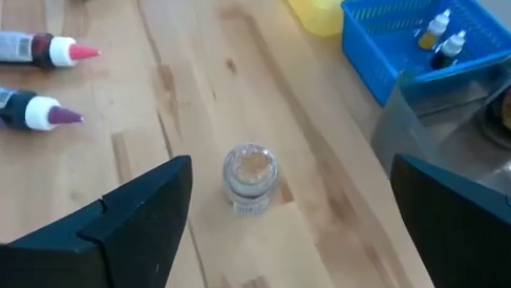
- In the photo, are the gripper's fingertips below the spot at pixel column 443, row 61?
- Yes.
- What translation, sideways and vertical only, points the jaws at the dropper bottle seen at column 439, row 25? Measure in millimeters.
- 175 mm to the right and 17 mm up, then it's aligned.
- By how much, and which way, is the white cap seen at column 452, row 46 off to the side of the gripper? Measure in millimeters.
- It's 181 mm to the right.
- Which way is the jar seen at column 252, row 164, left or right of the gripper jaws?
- I'd say left.
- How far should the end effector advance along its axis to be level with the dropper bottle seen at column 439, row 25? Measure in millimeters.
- Estimated 282 mm.
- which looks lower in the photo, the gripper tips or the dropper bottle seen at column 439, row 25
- The gripper tips are lower in the photo.
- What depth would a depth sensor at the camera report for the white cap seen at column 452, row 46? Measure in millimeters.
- Approximately 350 mm.
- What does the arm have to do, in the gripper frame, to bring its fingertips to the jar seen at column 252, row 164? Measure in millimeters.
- The TCP reaches the jar seen at column 252, row 164 after a tool-frame translation of 21 mm to the left, 59 mm down and 112 mm forward.
